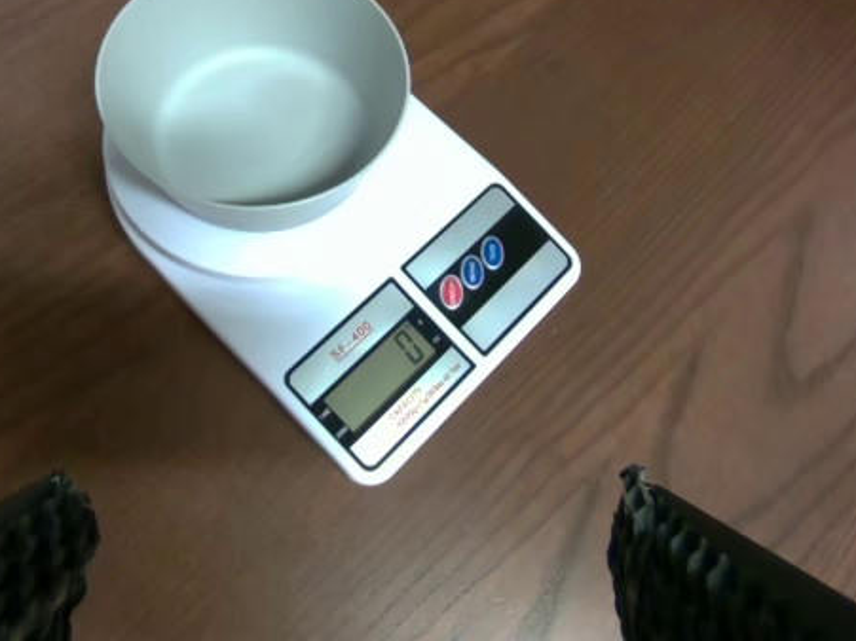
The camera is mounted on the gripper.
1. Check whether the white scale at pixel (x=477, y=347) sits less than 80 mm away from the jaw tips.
nope
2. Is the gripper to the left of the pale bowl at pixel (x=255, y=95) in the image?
nope
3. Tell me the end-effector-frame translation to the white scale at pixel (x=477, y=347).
5.4 cm right; 7.0 cm down; 17.1 cm forward
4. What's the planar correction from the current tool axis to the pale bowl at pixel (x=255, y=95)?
4.7 cm left; 3.2 cm up
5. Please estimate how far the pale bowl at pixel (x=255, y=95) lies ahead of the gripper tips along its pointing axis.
22.3 cm
